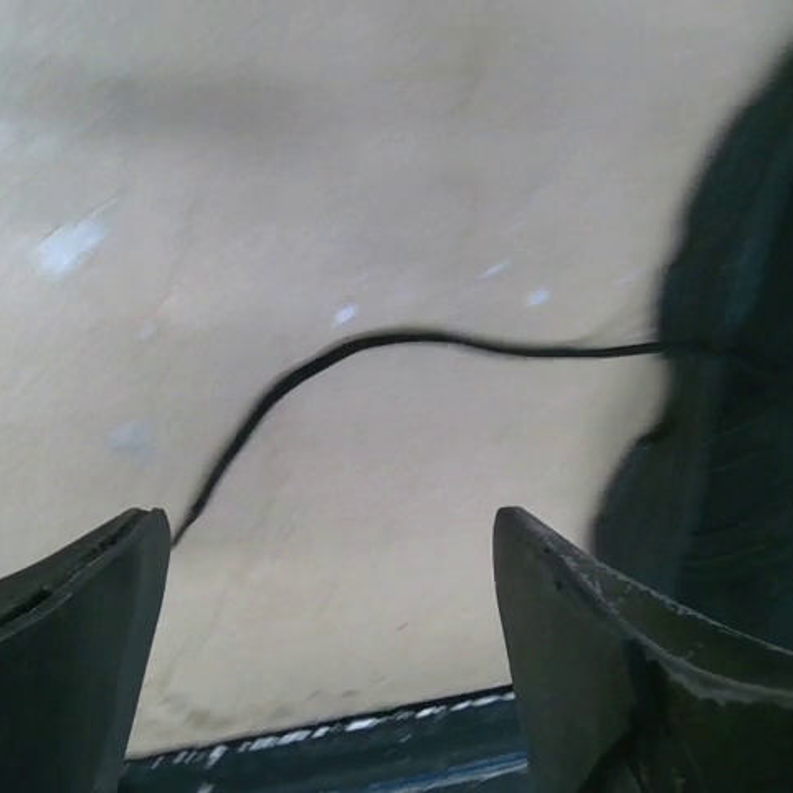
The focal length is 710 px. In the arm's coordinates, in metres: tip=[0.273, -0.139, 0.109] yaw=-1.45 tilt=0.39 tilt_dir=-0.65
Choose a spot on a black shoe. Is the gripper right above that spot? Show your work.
Black shoe: at (790, 494)
Where the gripper would land: (255, 320)
Offset right in the picture ~ 0.163 m
Offset up in the picture ~ -0.050 m
Picture right, in the arm's axes = (cos(yaw), sin(yaw)) = (cos(-1.45), sin(-1.45)) = (0.121, -0.993)
Picture up, in the arm's axes = (-sin(yaw), cos(yaw)) = (0.993, 0.121)
Move = offset right * picture right + offset up * picture up = 0.163 * (0.121, -0.993) + (-0.050) * (0.993, 0.121) = (-0.030, -0.168) m
Target = tip + move = (0.273, -0.139) + (-0.030, -0.168) = (0.243, -0.307) m
Distance to move = sqrt((-0.030)**2 + (-0.168)**2) = 0.171 m
Lined up (within 0.02 m)? 0.171 >= 0.02, so no
